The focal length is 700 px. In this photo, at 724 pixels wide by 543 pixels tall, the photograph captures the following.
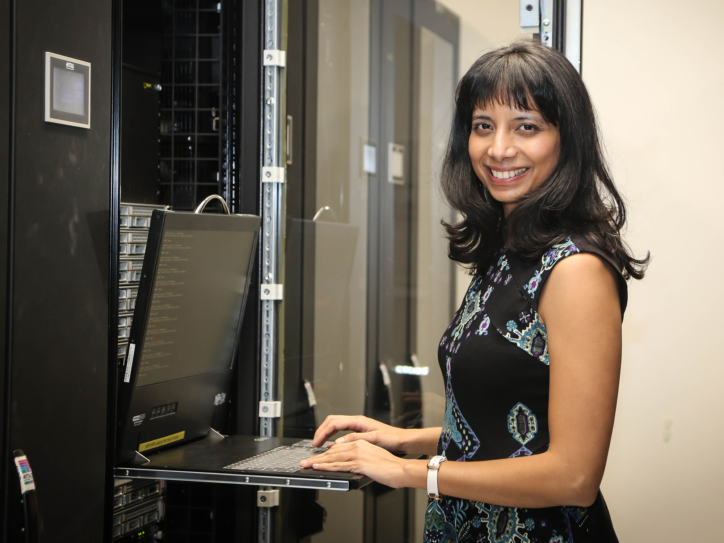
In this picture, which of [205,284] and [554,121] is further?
[205,284]

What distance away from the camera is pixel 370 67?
2.28 meters

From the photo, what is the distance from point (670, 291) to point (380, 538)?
1143 millimetres

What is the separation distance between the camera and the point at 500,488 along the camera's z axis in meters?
1.17

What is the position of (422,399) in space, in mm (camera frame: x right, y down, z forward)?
(196, 411, 2236)

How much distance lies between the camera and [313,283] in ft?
7.11

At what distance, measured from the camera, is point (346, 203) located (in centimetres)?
222

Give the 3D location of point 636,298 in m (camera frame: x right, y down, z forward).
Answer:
(0.77, 0.08, 1.95)

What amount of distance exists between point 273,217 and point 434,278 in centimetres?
56

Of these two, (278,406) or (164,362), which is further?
(278,406)

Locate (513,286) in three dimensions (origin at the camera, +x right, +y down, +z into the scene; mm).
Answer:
(274, 26, 1259)

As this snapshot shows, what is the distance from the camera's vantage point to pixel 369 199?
7.51ft

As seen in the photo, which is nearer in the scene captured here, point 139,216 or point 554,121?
point 554,121

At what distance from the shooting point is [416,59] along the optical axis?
2309 millimetres

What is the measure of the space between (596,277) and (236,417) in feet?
4.17

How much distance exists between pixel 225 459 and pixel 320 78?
1.19 metres

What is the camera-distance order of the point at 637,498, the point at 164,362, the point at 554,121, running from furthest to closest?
the point at 637,498
the point at 164,362
the point at 554,121

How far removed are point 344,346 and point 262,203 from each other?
546 mm

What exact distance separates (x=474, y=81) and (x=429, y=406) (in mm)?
1185

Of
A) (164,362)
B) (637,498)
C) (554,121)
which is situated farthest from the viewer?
(637,498)

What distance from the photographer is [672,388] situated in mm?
1925

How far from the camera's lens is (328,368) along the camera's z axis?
222 centimetres

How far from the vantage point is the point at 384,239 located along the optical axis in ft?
7.50
